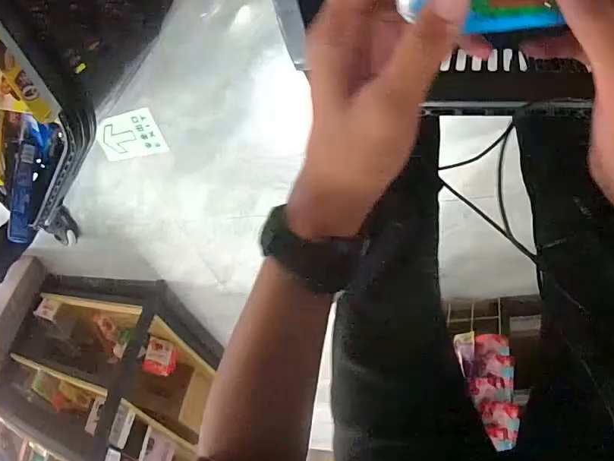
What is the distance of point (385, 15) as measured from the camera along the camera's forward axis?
0.691 feet

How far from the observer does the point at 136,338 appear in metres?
1.759

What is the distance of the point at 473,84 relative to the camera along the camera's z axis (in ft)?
1.535

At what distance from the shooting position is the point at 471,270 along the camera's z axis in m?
1.351

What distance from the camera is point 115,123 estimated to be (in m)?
1.268

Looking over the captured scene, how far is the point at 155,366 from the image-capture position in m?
1.781

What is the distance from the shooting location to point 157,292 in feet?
5.916
